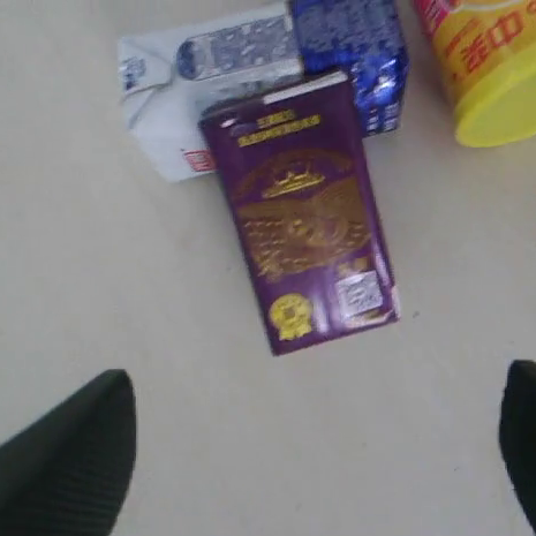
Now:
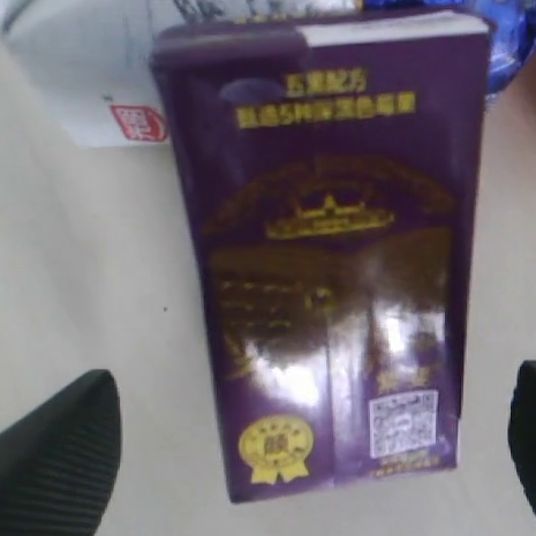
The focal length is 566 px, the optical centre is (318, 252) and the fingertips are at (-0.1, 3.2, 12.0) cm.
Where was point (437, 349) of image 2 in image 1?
[368, 245]
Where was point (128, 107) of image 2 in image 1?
[193, 152]
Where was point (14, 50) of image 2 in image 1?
[131, 133]
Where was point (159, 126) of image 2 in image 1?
[210, 160]
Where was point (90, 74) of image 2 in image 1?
[171, 138]
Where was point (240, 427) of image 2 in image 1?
[268, 304]
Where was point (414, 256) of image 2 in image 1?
[341, 194]
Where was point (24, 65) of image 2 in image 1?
[138, 140]
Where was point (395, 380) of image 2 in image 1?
[349, 267]
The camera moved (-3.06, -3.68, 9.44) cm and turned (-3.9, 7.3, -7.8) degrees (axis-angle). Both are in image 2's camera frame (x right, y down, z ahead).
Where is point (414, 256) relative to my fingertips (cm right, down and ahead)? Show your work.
Match in image 1: (341, 194)
Lens distortion: small
Without the rotation = (341, 194) rotated by (3.9, -7.3, 7.8) degrees = (279, 153)
Shift in x = 279 - 414 = -135 px
Pixels from centre = 279 - 318 = -39 px
Depth = (focal length × move right - pixels from centre × move ahead) / shift = (566 × (-3.06) - (-39) × 9.44) / (-135) = (-1731.96 - (-368.16)) / (-135) = -1363.8 / (-135) = 10.1 cm
Right of the camera = (x - centre x) × depth / focal length = (414 - 318) × 10.1 / 566 = 1.7 cm
Down from the camera = (y - centre y) × depth / focal length = (256 - 252) × 10.1 / 566 = 0.1 cm
Offset = (right, down, depth) - fingertips = (1.7, 0.1, 10.1) - (-0.1, 3.2, 12.0) = (1.8, -3.1, -1.9) cm
Between the fingers? no
